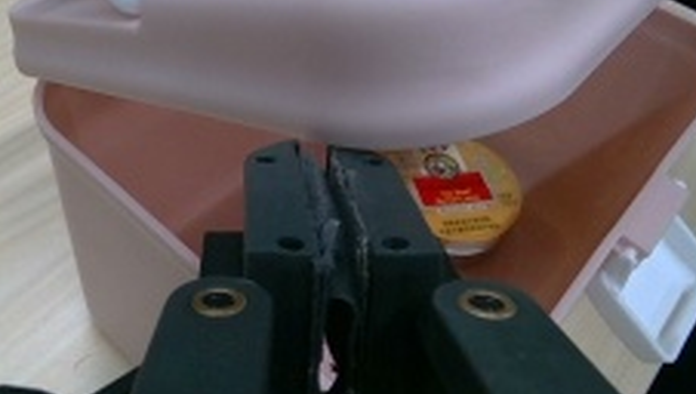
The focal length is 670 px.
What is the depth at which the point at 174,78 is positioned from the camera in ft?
0.448

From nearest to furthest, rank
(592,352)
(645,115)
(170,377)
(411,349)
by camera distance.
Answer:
1. (170,377)
2. (411,349)
3. (645,115)
4. (592,352)

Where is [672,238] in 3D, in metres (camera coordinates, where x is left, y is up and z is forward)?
(-0.099, -0.013, 0.224)

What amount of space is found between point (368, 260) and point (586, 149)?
0.893ft

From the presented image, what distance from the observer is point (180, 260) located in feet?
0.549

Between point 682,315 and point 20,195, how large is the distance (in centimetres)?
27.9

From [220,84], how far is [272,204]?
0.148 feet

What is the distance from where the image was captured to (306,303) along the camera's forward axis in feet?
0.255

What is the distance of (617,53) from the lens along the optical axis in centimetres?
29.5

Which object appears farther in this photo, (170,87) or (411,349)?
(170,87)

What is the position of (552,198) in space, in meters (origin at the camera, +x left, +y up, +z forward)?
(-0.101, 0.000, 0.355)

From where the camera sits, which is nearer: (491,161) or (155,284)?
(155,284)

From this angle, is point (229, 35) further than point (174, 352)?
Yes

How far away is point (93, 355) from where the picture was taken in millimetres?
271

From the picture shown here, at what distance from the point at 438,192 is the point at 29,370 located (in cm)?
20.1

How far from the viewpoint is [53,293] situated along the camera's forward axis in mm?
284

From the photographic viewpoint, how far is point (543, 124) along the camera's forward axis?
0.337 meters

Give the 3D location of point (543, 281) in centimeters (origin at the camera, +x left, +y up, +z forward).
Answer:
(-9.1, -4.0, 33.7)

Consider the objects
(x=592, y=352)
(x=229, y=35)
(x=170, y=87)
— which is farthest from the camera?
(x=592, y=352)

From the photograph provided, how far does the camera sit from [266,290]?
0.072 m

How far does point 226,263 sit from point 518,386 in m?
0.039

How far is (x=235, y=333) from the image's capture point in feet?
0.215
